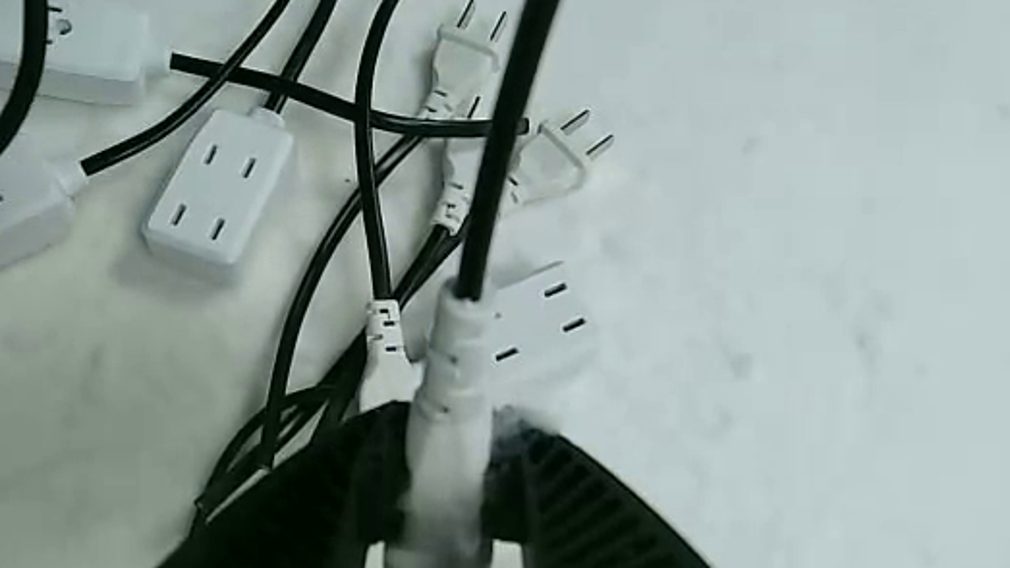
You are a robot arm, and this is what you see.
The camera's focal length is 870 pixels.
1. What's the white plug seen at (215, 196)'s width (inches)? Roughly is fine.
1 in wide.
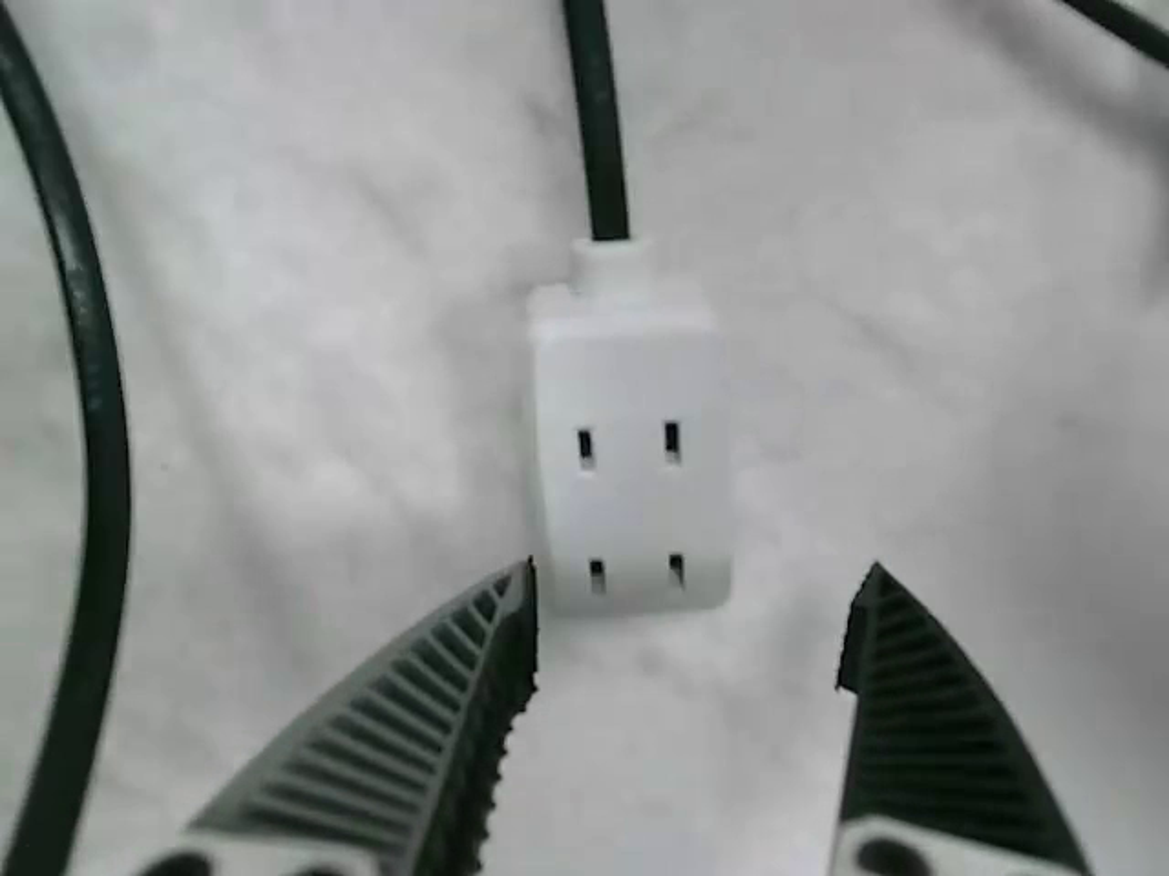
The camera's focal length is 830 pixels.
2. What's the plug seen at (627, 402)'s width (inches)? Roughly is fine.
1 in wide.
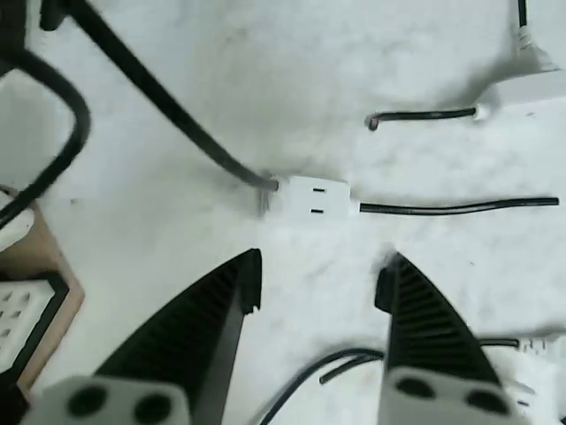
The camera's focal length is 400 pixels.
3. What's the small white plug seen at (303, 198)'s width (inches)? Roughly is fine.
1 in wide.
